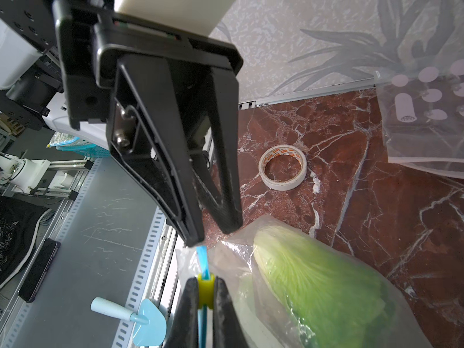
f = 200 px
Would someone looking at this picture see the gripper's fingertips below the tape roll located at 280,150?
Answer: Yes.
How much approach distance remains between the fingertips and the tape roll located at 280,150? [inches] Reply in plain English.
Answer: The tape roll located at 280,150 lies ahead of the gripper tips, along the gripper axis, by 13.7 inches.
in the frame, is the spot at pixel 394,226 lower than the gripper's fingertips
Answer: No.
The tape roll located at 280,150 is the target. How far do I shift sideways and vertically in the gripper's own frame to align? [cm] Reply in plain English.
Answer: In the gripper's own frame, pointing the fingers straight at the tape roll located at 280,150 calls for a shift of 16.7 centimetres to the right and 5.8 centimetres down.
